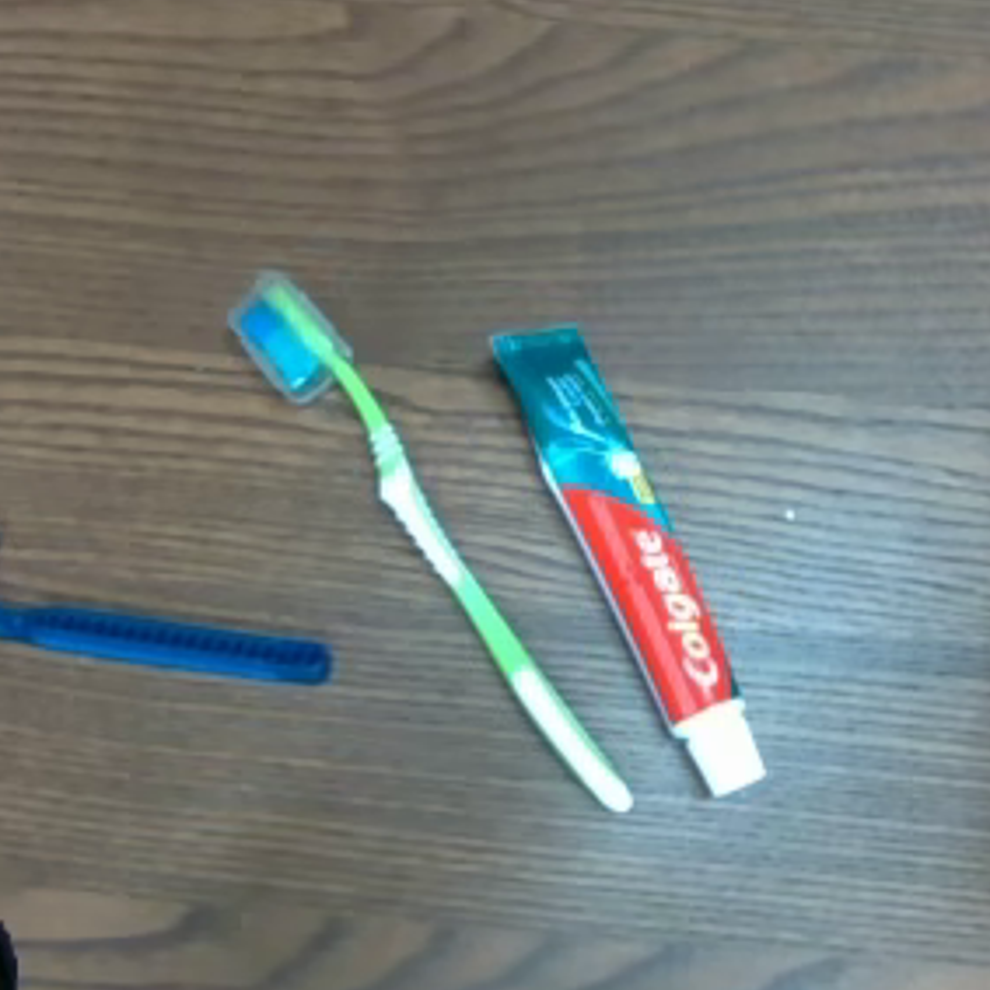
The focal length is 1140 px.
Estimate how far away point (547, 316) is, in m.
0.346
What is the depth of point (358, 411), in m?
0.337
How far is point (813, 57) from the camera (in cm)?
36.4
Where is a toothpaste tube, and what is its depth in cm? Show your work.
Location: (596, 481)
Edge pixels: (527, 333), (747, 786)
Span in the image = sqrt((747 - 527)^2 + (786 - 333)^2) = 504 px
Physical span: about 14.4 cm
Depth = focal length * physical span / span in the image = 1140 * 14.4 / 504 = 32.6 cm
